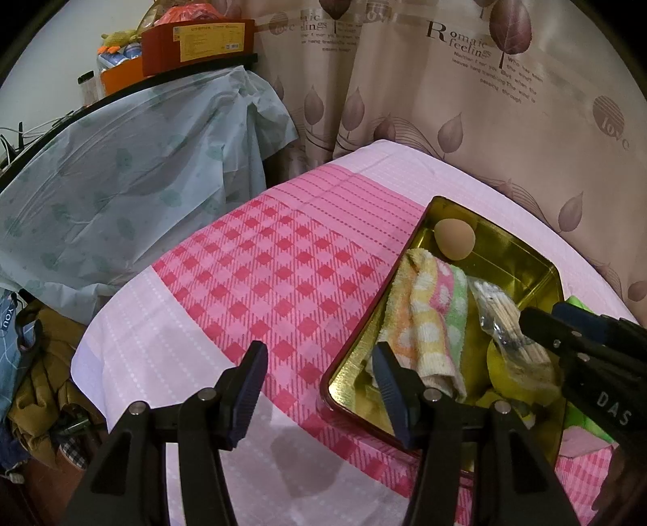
Q1. How far from the surface at 245,244 is the surface at 445,355?
(A) 299 millimetres (B) 670 millimetres (C) 448 millimetres (D) 200 millimetres
A1. (D) 200 millimetres

Q2. How far from the surface at 112,312 is the surface at 342,181?
(A) 324 millimetres (B) 134 millimetres (C) 208 millimetres (D) 503 millimetres
A2. (A) 324 millimetres

Q3. How far from the surface at 286,455 is the surface at 279,443? Roughly is fine.
A3. 9 millimetres

Q4. Which one's nearer, the surface at 245,244 or the surface at 420,146?
(A) the surface at 245,244 (B) the surface at 420,146
A4. (A) the surface at 245,244

Q5. Give the range difference of the surface at 342,181 relative to the surface at 112,312.
(A) 236 millimetres (B) 147 millimetres
A5. (B) 147 millimetres

Q6. Depth reading at the surface at 286,455?
(A) 126 millimetres (B) 239 millimetres
A6. (A) 126 millimetres

